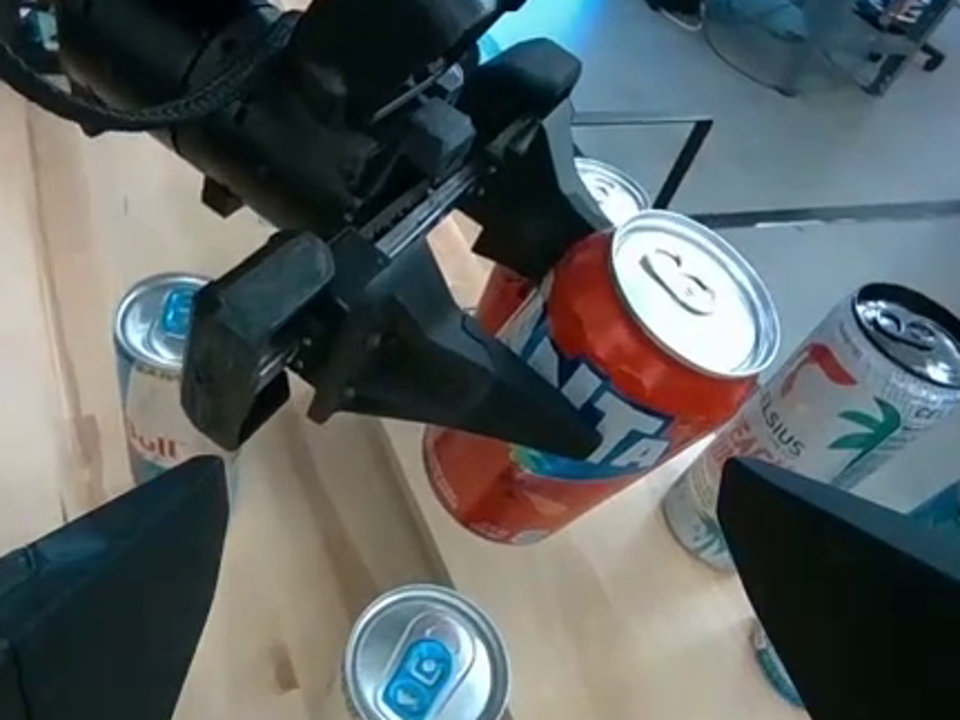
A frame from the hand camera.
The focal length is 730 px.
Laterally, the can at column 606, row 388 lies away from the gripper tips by 3.7cm right.
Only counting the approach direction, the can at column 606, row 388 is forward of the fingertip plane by 7.7cm.
